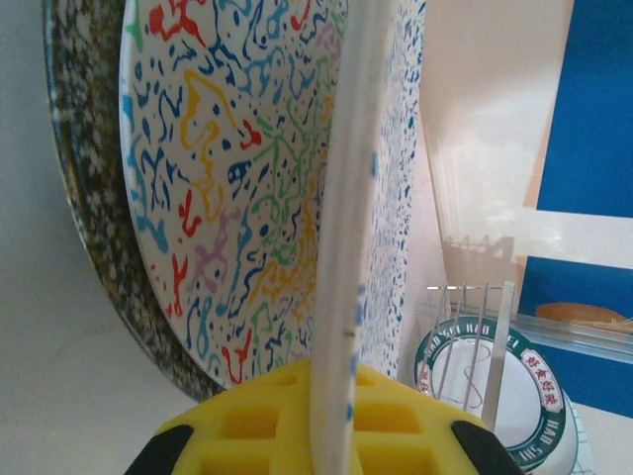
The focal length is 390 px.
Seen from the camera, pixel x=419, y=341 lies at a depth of 51 cm.
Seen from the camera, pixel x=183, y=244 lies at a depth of 12 cm.
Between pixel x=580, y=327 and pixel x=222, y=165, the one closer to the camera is pixel x=222, y=165.
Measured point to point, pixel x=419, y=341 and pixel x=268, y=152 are 42 cm apart.
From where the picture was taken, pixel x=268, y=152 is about 16 cm away.
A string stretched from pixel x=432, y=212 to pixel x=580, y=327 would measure 47 cm.
